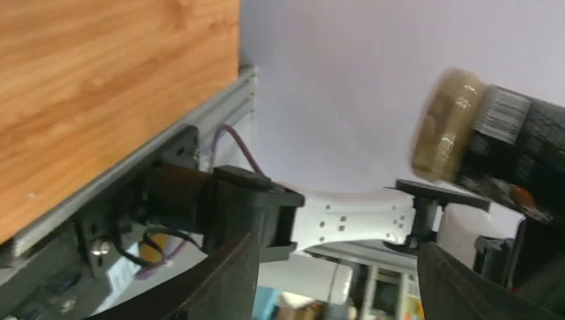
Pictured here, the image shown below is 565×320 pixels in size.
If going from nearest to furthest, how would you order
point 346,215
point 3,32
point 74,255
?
point 3,32
point 74,255
point 346,215

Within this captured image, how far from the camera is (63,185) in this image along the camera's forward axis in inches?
13.54

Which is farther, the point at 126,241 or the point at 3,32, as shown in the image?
the point at 126,241

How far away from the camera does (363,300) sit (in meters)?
4.601

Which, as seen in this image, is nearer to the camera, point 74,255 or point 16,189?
point 16,189

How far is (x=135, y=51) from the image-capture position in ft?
1.310

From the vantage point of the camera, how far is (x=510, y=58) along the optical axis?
572 millimetres

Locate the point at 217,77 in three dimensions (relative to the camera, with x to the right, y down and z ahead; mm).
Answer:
(-78, -101, 570)

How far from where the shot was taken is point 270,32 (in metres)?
0.672

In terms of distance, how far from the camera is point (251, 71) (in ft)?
2.262

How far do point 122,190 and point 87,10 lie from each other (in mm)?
152

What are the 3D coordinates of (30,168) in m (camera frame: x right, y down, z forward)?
(-0.165, 0.006, 0.312)

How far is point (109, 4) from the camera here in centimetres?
35.5

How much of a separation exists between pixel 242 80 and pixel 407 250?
1.106ft

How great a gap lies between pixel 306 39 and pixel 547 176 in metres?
0.533

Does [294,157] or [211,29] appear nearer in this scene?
[211,29]

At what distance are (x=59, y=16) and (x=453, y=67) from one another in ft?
1.593

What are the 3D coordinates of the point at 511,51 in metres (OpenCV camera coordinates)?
(0.310, -0.148, 0.568)

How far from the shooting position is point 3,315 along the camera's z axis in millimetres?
311

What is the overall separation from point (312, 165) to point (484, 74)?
12.13 inches

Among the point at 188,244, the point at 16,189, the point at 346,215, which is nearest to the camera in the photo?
the point at 16,189

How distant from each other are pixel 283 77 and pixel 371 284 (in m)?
4.402

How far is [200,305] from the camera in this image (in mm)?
89
